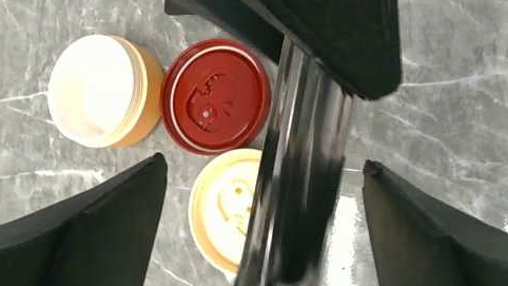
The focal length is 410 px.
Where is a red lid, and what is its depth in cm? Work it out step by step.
Position in the image: (216, 95)
Edges: (216, 39), (216, 153)
Span in the image = 153 - 39 = 114 px
Real span: about 11.5 cm
Depth = focal length * real span / span in the image = 410 * 11.5 / 114 = 41.4 cm
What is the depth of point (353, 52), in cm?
11.2
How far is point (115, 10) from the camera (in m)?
0.49
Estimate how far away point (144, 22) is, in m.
0.47
